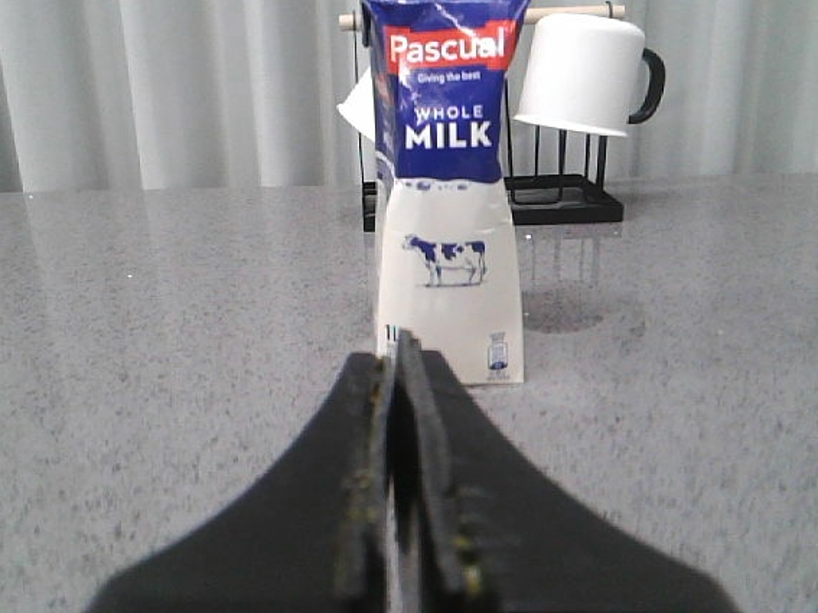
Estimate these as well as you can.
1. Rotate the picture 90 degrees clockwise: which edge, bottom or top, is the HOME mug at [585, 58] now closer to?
Bottom
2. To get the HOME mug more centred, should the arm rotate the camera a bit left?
No
